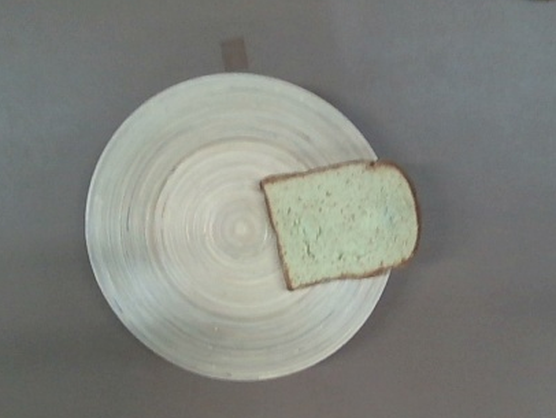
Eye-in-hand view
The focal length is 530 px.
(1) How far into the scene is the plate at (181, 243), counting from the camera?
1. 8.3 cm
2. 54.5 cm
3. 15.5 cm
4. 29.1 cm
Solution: 2
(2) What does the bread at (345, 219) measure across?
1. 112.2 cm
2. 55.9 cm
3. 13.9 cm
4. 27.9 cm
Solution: 3
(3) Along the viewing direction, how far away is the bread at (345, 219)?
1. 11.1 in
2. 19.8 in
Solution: 2
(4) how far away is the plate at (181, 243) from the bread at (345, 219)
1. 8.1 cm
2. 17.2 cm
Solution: 2
